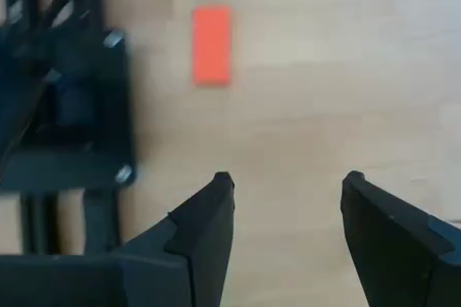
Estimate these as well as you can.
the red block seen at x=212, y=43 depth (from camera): 267mm
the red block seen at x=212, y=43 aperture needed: 31mm
